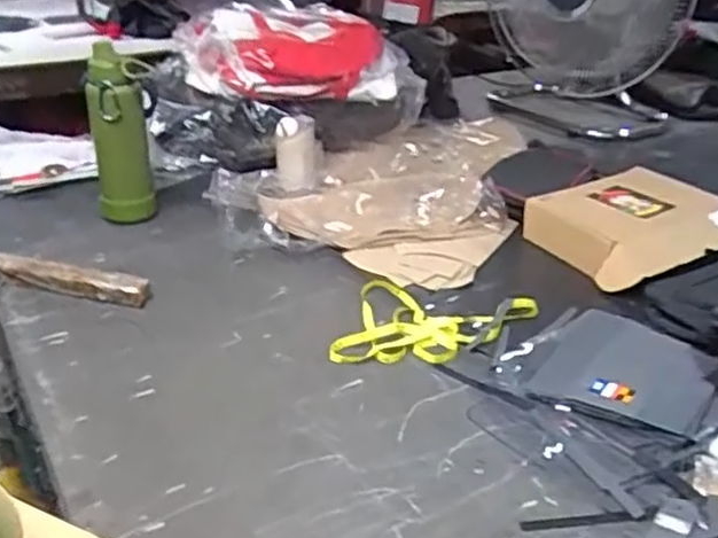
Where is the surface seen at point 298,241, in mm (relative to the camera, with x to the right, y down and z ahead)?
(-102, -47, 1295)

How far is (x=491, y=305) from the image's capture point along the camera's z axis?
3.747 feet

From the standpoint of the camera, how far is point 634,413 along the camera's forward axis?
830 millimetres

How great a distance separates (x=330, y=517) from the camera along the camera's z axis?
721 mm

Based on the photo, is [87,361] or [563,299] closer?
[87,361]

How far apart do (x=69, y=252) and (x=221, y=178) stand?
33.8cm

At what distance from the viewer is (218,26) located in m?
1.825

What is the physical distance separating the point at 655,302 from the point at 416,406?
1.368 ft

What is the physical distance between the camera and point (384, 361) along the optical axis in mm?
979

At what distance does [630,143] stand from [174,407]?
1.334m

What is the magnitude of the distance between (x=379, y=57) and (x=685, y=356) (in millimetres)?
1117

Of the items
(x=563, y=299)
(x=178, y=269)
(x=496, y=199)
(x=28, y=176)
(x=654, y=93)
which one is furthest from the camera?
(x=654, y=93)

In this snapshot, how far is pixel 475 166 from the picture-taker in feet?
5.598

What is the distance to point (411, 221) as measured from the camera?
140.4 centimetres

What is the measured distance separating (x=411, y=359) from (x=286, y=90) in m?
0.947

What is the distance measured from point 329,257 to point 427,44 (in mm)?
1086

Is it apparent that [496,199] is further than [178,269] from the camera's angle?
Yes

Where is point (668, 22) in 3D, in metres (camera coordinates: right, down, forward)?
(0.791, -0.631, 1.957)

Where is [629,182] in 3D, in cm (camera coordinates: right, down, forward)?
(48.3, -15.4, 136.6)

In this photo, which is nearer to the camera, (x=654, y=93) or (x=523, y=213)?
(x=523, y=213)

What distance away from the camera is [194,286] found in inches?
46.82

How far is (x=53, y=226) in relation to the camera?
137.5 cm

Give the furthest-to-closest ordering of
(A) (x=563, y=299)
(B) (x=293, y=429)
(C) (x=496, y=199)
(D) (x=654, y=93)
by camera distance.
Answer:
(D) (x=654, y=93) > (C) (x=496, y=199) > (A) (x=563, y=299) > (B) (x=293, y=429)
